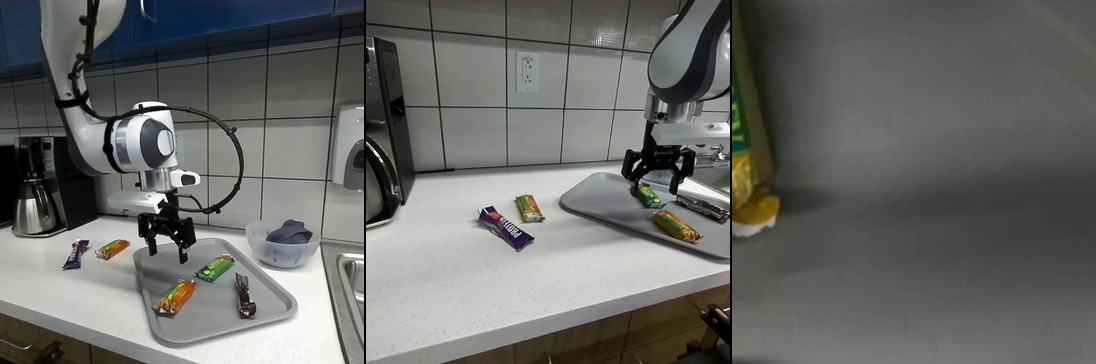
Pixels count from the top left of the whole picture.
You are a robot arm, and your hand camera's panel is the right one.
* **the surface at (892, 223) camera distance (mm):** 243
* **closest between the surface at (763, 346) and the surface at (770, 38):** surface at (770, 38)
* **sensor-to-surface at (950, 157) distance (mm):** 238
* **est. distance the surface at (950, 157) to the surface at (770, 38) (mm):** 58
